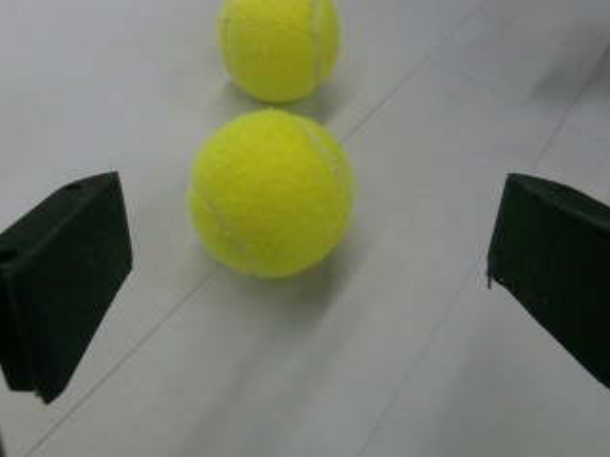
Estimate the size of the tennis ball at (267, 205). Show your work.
Actual size ~ 6.1 cm
Opposite edges: (254, 273), (286, 112)
Apparent size = sqrt((286 - 254)**2 + (273 - 112)**2) = 164 px
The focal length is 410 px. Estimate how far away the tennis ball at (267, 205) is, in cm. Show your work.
Distance from the camera = focal length * actual size / apparent size = 410 * 6.1 / 164 = 15.2 cm
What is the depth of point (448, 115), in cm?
24.7
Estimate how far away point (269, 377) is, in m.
0.159
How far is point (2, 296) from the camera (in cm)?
6.2
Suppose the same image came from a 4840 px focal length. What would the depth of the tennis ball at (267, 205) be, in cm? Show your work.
Distance from the camera = focal length * actual size / apparent size = 4840 * 6.1 / 164 = 180.0 cm
